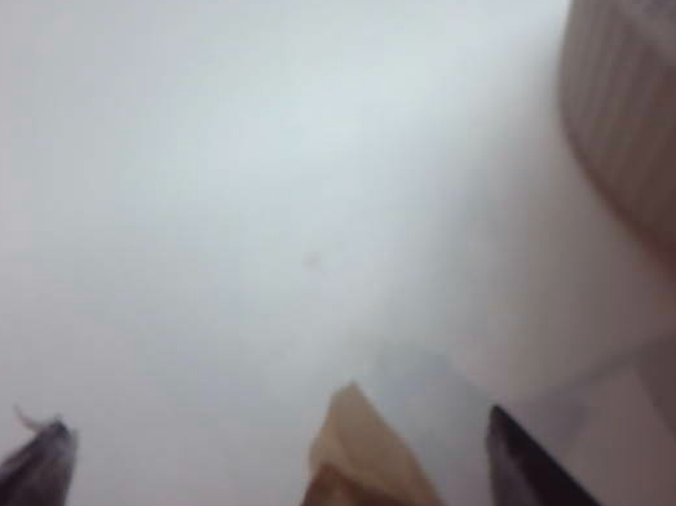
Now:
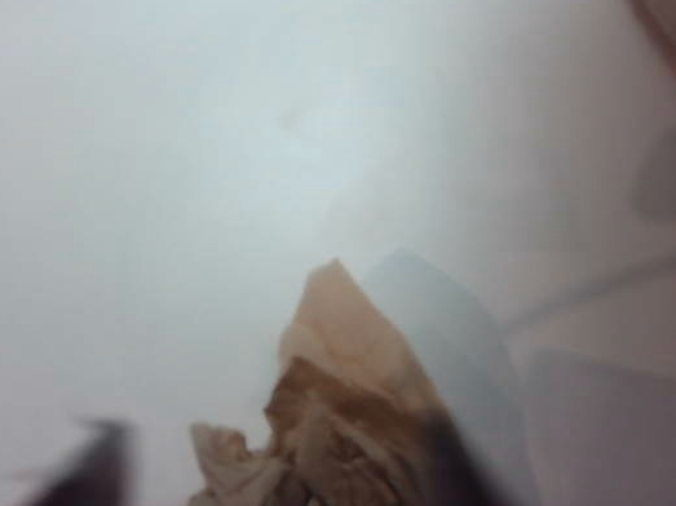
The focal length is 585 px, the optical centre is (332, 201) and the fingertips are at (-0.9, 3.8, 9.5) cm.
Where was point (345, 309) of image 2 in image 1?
[362, 422]
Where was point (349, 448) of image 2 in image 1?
out of view
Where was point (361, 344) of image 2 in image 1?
[375, 452]
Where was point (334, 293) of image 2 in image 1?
[352, 410]
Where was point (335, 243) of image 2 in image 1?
[351, 365]
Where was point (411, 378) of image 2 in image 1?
[415, 482]
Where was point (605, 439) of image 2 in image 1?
out of view
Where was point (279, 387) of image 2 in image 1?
[312, 489]
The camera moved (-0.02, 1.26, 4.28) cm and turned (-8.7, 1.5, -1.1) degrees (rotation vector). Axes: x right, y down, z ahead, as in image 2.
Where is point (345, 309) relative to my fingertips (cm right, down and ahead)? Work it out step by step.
Match in image 1: (362, 422)
Lens distortion: small
Corrected for the turn = (362, 422) rotated by (8.7, -1.5, 1.1) degrees = (342, 326)
Shift in y = 326 - 309 = 17 px
Pixels from centre = 326 - 201 = 125 px
Depth = (focal length × move down - pixels from centre × move ahead) / shift = (585 × 1.26 - 125 × 4.28) / 17 = (737.1 - 535) / 17 = 202.1 / 17 = 11.9 cm
Right of the camera = (x - centre x) × depth / focal length = (345 - 332) × 11.9 / 585 = 0.3 cm
Down from the camera = (y - centre y) × depth / focal length = (309 - 201) × 11.9 / 585 = 2.2 cm
From the fingertips = (right, down, depth) - fingertips = (0.3, 2.2, 11.9) - (-0.9, 3.8, 9.5) = (1.2, -1.6, 2.4) cm
Between the fingers? no
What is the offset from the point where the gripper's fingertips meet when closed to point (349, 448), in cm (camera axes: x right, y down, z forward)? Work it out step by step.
Match in image 1: out of view, so can't triangulate
Depth by eye ≈ 11.0 cm
Right of the camera = (x - centre x) × depth / focal length = (349 - 332) × 11.0 / 585 = 0.3 cm
Down from the camera = (y - centre y) × depth / focal length = (448 - 201) × 11.0 / 585 = 4.6 cm
From the fingertips = (right, down, depth) - fingertips = (0.3, 4.6, 11.0) - (-0.9, 3.8, 9.5) = (1.2, 0.8, 1.5) cm
Between the fingers? maybe
